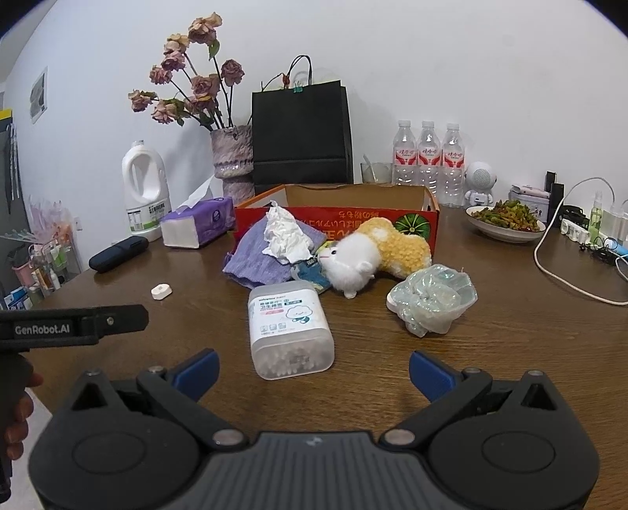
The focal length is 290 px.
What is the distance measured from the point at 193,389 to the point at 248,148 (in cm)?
78.8

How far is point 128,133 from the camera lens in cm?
93.5

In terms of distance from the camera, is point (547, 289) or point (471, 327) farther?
point (547, 289)

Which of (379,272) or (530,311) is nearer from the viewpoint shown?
(530,311)

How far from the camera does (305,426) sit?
0.608 ft

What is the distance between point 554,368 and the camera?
7.60 inches

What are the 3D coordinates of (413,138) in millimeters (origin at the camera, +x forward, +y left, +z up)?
(663, -257, 375)

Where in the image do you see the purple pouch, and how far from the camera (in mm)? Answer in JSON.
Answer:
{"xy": [267, 259], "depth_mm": 377}

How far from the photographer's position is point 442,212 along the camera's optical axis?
2.141 feet

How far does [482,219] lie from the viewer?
495 millimetres

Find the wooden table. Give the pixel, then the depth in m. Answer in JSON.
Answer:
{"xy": [491, 334], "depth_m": 0.250}

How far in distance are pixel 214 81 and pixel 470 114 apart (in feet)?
2.199

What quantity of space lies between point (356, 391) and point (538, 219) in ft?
2.363

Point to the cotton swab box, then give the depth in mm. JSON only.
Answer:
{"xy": [289, 328], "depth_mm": 219}

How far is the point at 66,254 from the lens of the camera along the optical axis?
1.383 metres

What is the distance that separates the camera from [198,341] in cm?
27.5

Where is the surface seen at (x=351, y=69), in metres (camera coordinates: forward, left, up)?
(0.638, -0.098, 0.582)

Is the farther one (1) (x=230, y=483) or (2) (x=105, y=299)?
(2) (x=105, y=299)

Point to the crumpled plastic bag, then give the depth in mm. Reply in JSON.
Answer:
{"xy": [432, 302], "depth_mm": 240}

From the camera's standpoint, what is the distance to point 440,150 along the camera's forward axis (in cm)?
64.1

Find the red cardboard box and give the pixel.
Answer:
(353, 220)

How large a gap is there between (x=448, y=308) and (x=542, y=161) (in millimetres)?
726

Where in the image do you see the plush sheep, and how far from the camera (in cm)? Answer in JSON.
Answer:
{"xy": [377, 251], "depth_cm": 33.3}
